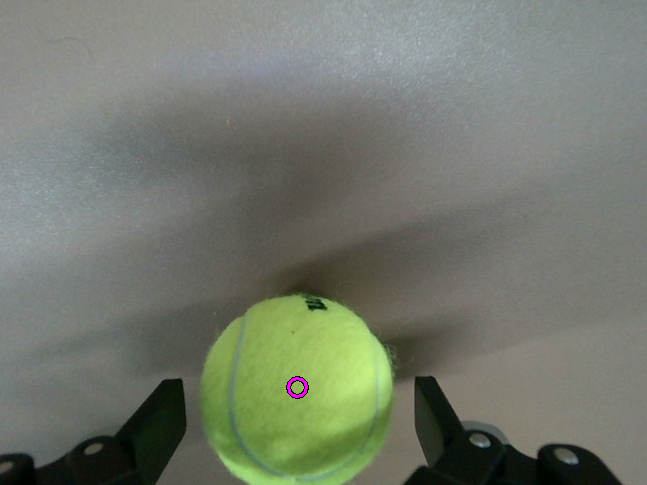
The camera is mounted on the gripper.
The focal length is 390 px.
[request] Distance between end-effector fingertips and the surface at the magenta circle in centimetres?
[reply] 5.1 cm
